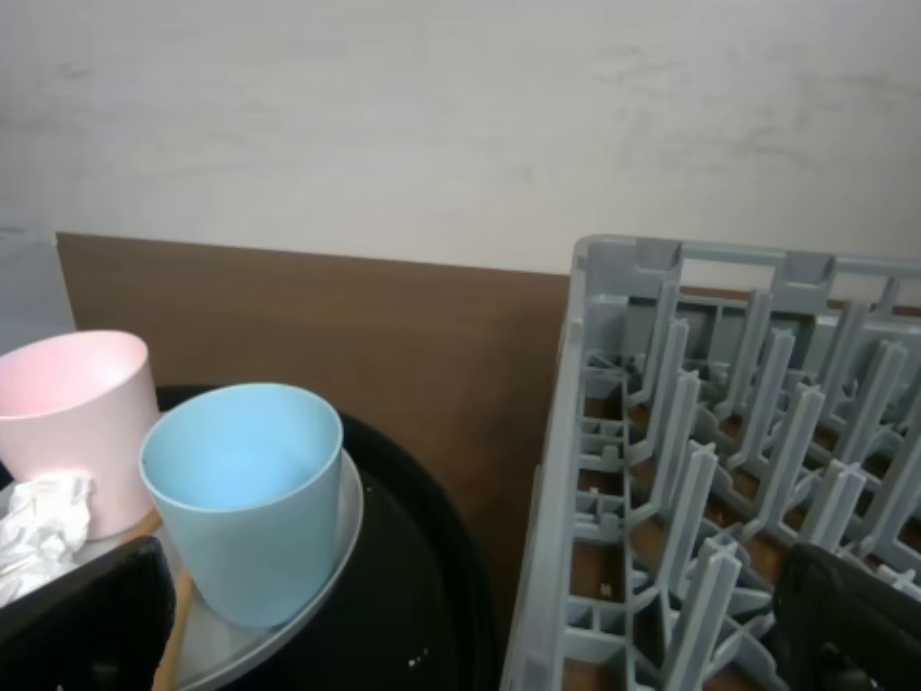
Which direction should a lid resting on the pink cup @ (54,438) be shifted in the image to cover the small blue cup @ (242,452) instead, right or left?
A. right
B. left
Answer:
A
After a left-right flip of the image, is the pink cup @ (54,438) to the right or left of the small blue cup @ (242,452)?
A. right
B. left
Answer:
A
